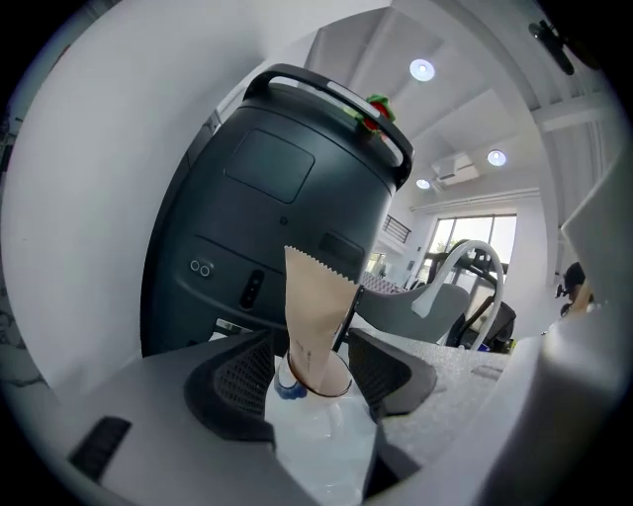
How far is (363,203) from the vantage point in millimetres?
336

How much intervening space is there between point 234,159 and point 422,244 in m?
6.778

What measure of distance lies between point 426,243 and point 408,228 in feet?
3.677

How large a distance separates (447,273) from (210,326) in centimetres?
47.1

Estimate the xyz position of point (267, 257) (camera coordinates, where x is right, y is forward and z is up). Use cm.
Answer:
(-9.6, 29.3, -0.7)

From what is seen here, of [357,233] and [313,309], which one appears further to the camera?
[357,233]

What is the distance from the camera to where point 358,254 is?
1.178 ft

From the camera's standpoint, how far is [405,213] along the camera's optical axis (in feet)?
19.137

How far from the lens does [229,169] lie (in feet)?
0.832

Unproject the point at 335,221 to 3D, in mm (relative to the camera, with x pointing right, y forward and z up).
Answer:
(45, 320, 70)

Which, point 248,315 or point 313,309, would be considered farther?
point 248,315

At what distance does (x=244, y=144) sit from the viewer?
0.827 feet

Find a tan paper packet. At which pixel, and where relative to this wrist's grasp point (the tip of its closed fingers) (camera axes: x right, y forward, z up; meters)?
(314, 301), offset (-0.009, -0.033, 0.028)

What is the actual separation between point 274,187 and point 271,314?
270 millimetres

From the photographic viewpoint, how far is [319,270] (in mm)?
76

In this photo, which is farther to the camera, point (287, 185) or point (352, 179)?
point (352, 179)

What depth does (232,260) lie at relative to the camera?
0.278 m

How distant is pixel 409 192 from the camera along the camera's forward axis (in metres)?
5.633

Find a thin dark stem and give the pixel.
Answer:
(349, 316)
